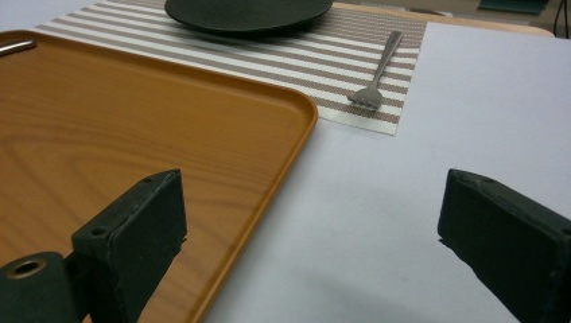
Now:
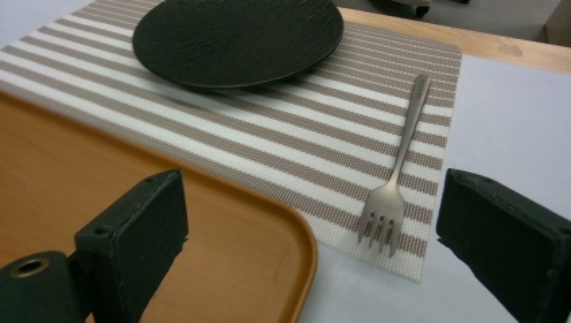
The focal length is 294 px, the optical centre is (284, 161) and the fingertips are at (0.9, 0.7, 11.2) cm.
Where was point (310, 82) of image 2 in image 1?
[307, 37]
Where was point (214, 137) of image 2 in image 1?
[232, 66]
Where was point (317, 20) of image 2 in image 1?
out of view
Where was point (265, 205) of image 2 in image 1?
[277, 93]
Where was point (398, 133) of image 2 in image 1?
[377, 63]
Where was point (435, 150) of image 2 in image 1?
[406, 71]
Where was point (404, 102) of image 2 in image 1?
[381, 47]
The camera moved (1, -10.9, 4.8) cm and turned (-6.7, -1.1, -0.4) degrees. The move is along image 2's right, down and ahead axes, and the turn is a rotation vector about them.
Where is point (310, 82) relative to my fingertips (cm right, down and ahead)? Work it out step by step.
In image 1: (307, 37)
Lens distortion: small
Without the rotation = (307, 37) rotated by (6.7, 1.1, 0.4) degrees = (315, -6)
Disparity in y = -6 - 82 = -88 px
Pixels from centre = -6 - 161 = -167 px
Depth = (focal length * move down - pixels from centre * move ahead) / disparity = (294 * (-10.9) - (-167) * 4.8) / (-88) = (-3204.6 - (-801.6)) / (-88) = -2403 / (-88) = 27.3 cm
Right of the camera = (x - centre x) * depth / focal length = (310 - 284) * 27.3 / 294 = 2.4 cm
Down from the camera = (y - centre y) * depth / focal length = (82 - 161) * 27.3 / 294 = -7.3 cm
Offset = (right, down, depth) - fingertips = (2.4, -7.3, 27.3) - (0.9, 0.7, 11.2) = (1.5, -8.0, 16.1) cm
Between the fingers? no
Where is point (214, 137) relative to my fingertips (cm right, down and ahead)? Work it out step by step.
In image 1: (232, 66)
Lens distortion: small
Without the rotation = (232, 66) rotated by (6.7, 1.1, 0.4) degrees = (236, 26)
Disparity in y = 26 - 137 = -111 px
Pixels from centre = 26 - 161 = -135 px
Depth = (focal length * move down - pixels from centre * move ahead) / disparity = (294 * (-10.9) - (-135) * 4.8) / (-111) = (-3204.6 - (-648)) / (-111) = -2556.6 / (-111) = 23.0 cm
Right of the camera = (x - centre x) * depth / focal length = (214 - 284) * 23.0 / 294 = -5.5 cm
Down from the camera = (y - centre y) * depth / focal length = (137 - 161) * 23.0 / 294 = -1.9 cm
Offset = (right, down, depth) - fingertips = (-5.5, -1.9, 23.0) - (0.9, 0.7, 11.2) = (-6.4, -2.6, 11.8) cm
Between the fingers? no
